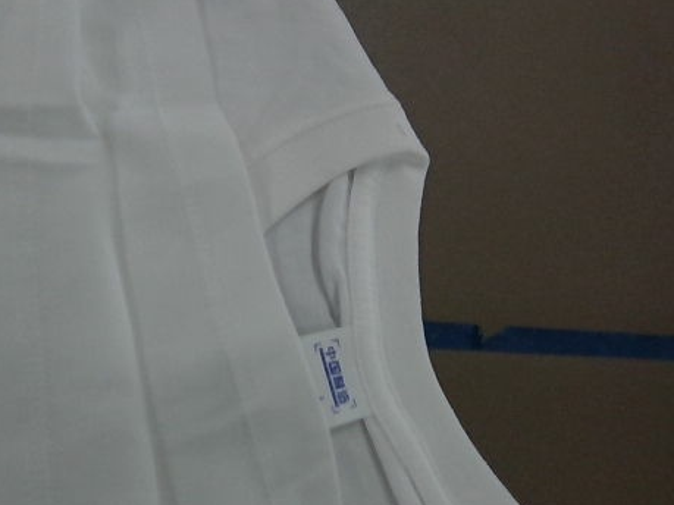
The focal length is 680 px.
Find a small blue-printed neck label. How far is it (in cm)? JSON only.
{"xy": [332, 357], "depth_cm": 22.0}
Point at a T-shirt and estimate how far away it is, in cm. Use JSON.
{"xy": [137, 398], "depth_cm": 19.9}
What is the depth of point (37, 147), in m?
0.210
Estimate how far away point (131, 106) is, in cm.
22.4
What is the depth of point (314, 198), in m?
0.235
